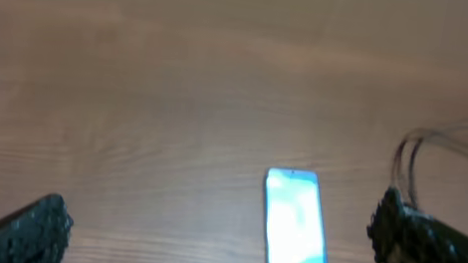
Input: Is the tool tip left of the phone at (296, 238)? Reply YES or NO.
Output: YES.
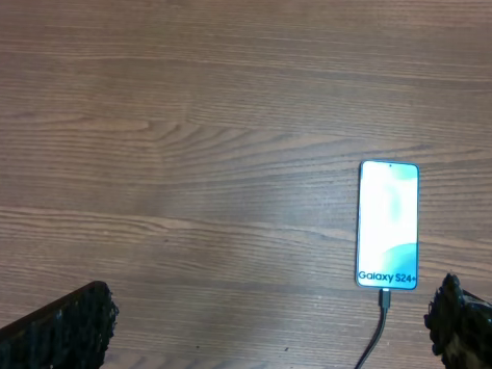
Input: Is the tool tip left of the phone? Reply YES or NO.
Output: YES.
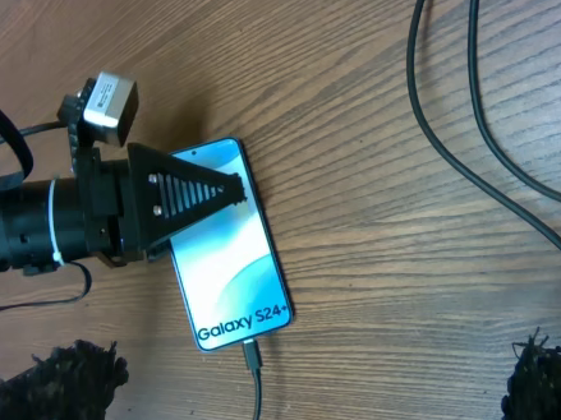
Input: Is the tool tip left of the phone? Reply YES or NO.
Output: NO.
